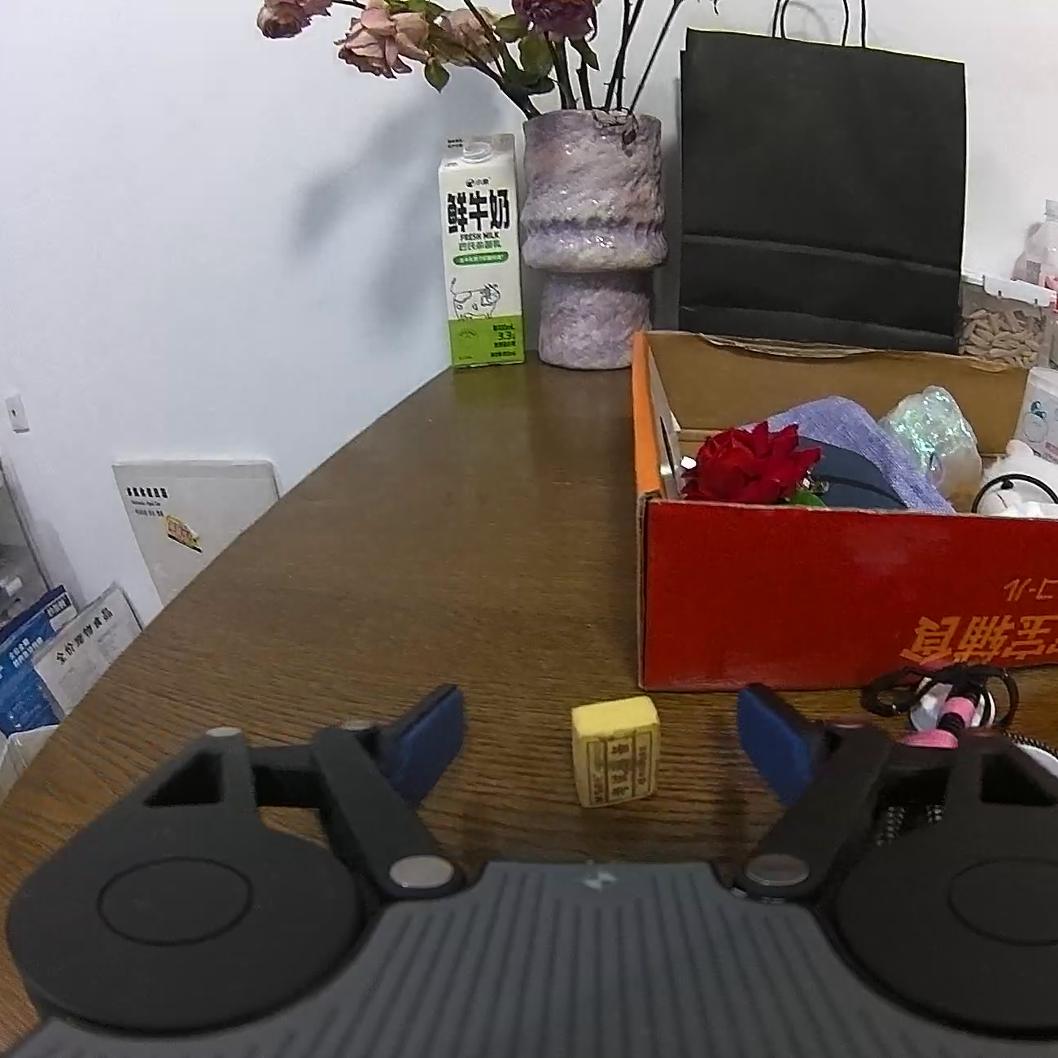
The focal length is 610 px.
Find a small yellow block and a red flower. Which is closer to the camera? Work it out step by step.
Small yellow block: at (613, 736), depth ≈ 14.5 cm
Red flower: at (758, 465), depth ≈ 21.3 cm
Depths: 14.5 < 21.3
Closer: small yellow block
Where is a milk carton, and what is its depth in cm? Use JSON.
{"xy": [477, 170], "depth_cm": 47.7}
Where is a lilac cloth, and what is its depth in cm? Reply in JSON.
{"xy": [834, 420], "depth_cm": 33.2}
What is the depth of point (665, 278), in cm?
56.6
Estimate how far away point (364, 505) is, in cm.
32.3
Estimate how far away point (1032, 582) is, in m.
0.16
